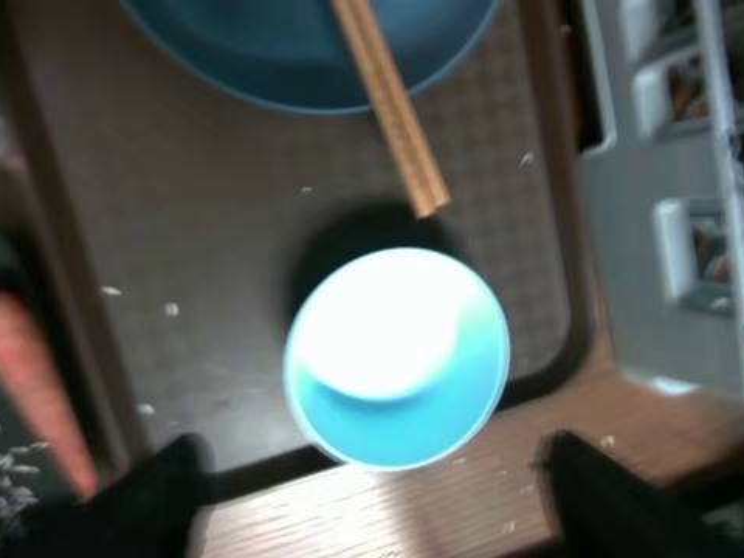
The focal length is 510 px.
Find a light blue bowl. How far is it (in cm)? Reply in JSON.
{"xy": [396, 357], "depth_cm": 31.0}
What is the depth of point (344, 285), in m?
0.275
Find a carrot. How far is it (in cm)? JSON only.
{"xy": [27, 386], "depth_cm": 24.6}
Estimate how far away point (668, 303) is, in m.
0.291
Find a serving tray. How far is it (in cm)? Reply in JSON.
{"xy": [182, 233], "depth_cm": 27.5}
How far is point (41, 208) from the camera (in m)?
0.251
